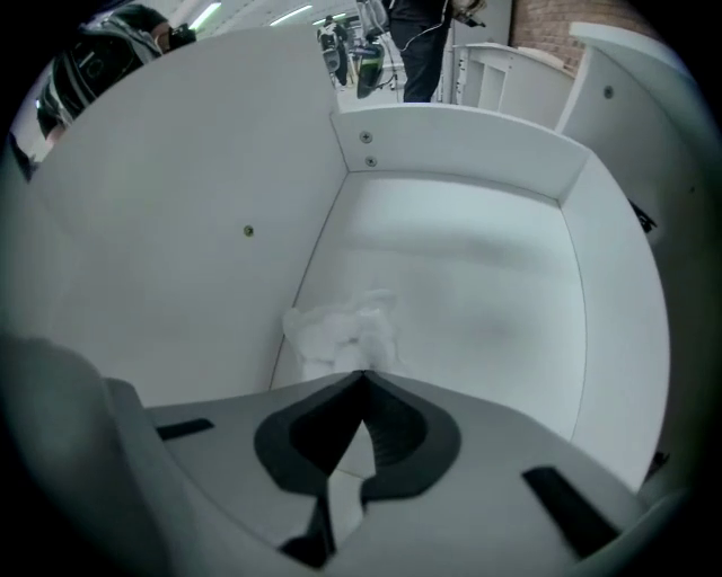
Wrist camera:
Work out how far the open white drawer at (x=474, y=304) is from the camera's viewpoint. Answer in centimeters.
Around 11.5 centimeters
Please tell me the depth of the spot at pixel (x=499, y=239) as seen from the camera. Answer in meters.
Around 0.126 meters
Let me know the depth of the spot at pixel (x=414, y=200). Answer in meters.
Around 0.159 meters
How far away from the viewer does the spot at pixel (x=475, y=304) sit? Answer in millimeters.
Around 115 millimeters
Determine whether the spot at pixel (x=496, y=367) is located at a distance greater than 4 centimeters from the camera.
Yes
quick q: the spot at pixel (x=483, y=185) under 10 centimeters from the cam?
No
